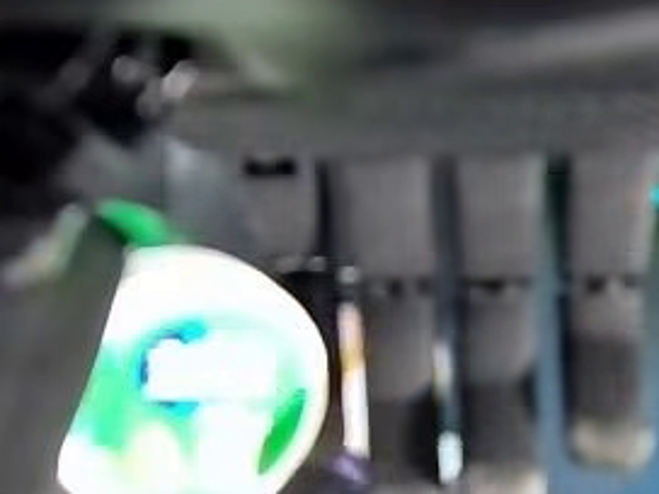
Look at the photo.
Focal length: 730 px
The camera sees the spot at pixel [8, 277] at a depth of 10.7 cm.
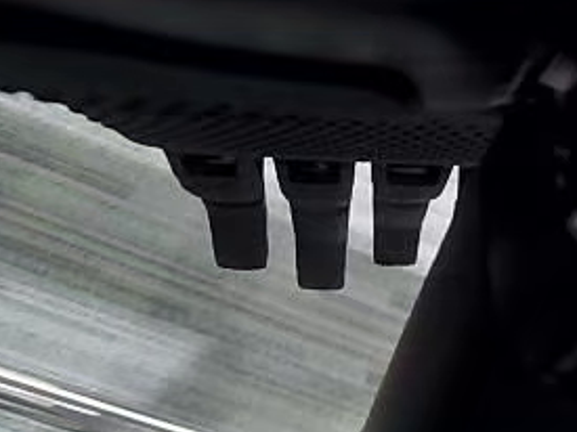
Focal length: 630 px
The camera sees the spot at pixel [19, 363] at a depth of 63.8 cm.
